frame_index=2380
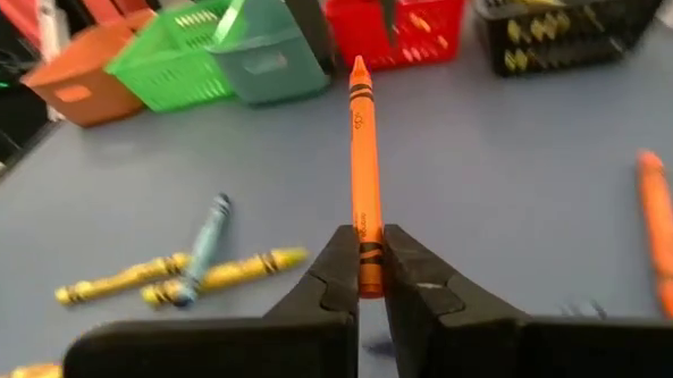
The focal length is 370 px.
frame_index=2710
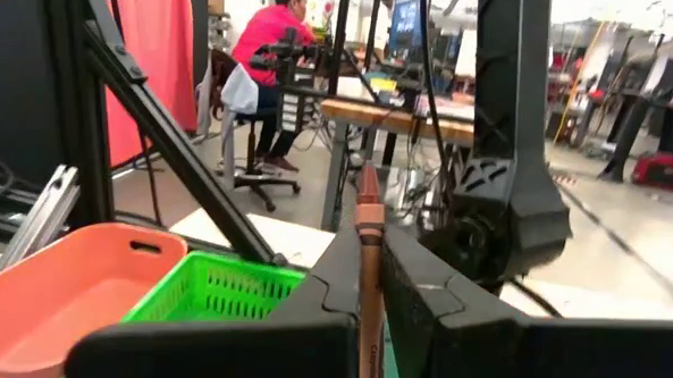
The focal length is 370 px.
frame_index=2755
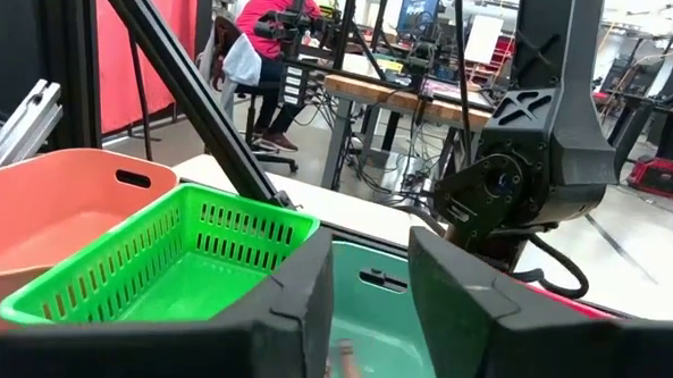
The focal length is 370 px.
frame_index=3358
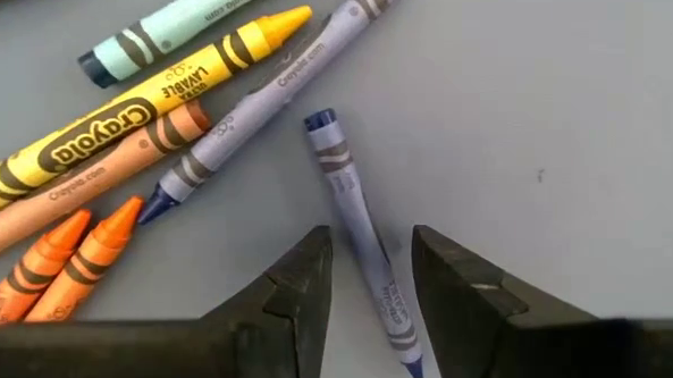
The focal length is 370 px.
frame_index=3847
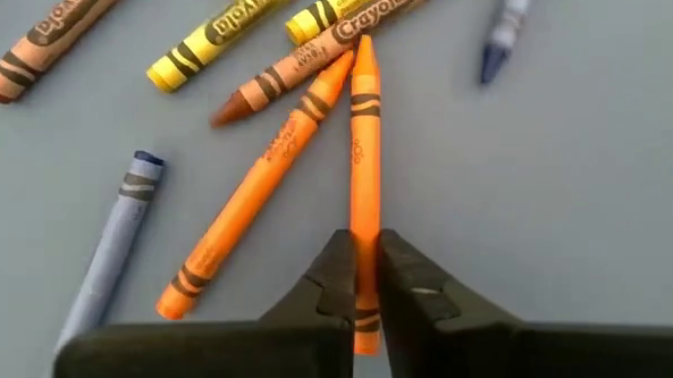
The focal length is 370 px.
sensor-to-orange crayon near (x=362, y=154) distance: 105 millimeters
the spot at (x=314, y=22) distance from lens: 108 millimeters
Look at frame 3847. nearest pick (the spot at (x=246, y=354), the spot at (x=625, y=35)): the spot at (x=246, y=354)
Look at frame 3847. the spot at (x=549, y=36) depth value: 115 millimeters
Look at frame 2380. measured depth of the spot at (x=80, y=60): 423 millimeters
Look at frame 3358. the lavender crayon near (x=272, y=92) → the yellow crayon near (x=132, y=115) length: 32 millimeters
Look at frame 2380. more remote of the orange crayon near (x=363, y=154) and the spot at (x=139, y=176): the spot at (x=139, y=176)
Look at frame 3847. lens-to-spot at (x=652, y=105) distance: 115 millimeters
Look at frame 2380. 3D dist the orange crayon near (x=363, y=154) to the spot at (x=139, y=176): 244 millimeters
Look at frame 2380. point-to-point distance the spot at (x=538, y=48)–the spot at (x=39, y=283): 358 millimeters
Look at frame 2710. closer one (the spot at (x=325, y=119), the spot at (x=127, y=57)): the spot at (x=127, y=57)
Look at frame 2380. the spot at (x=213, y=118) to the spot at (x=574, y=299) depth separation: 187 millimeters
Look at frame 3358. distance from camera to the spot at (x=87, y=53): 79 millimeters
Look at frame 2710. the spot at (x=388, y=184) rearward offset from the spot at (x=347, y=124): 988 millimeters
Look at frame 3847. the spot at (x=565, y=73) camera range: 114 millimeters
